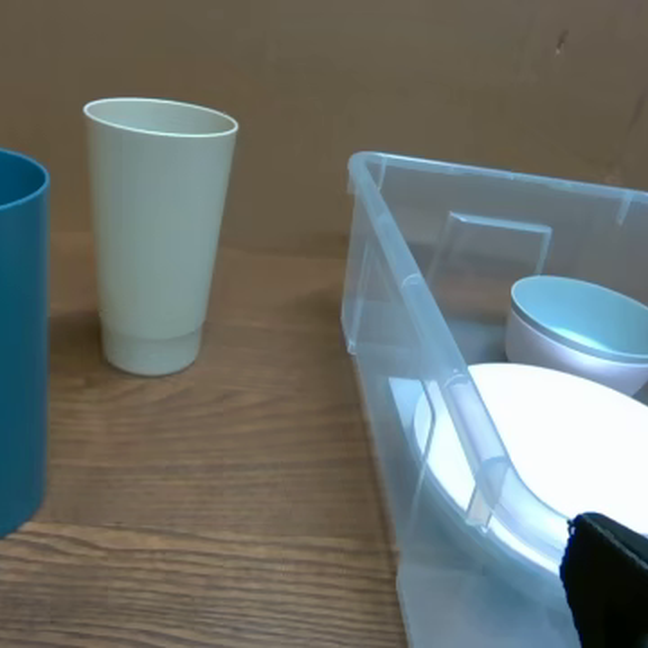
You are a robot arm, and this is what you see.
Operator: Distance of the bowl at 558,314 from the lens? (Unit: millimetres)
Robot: 452 mm
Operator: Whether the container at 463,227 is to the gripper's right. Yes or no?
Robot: yes
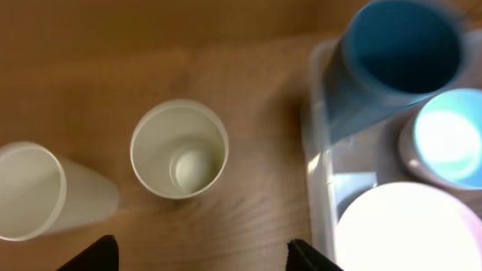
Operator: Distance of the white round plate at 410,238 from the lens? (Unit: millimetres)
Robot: 360 mm
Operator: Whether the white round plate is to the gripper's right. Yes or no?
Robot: yes
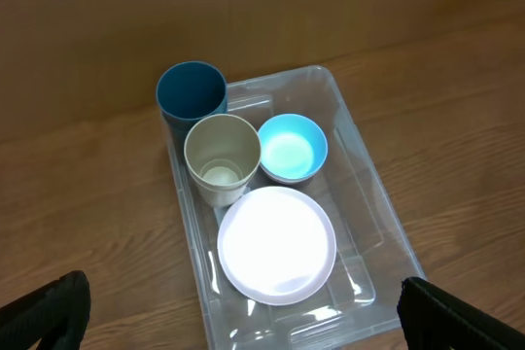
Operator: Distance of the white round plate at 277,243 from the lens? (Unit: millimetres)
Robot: 511 mm
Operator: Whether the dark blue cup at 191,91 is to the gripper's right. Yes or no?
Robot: no
